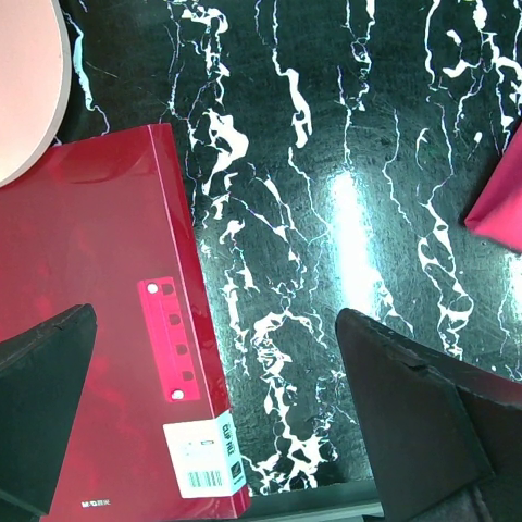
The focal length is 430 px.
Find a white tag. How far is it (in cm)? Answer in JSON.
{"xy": [203, 448], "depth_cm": 33.4}
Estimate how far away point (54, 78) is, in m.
0.266
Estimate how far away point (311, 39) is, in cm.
28.2
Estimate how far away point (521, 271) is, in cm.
31.0
